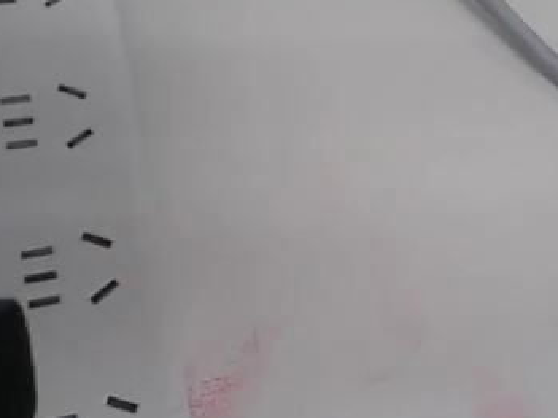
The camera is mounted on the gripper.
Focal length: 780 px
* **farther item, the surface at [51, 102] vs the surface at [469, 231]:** The surface at [469, 231].
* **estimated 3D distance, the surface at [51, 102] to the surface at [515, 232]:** 157 millimetres.
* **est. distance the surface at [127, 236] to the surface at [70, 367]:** 36 millimetres.
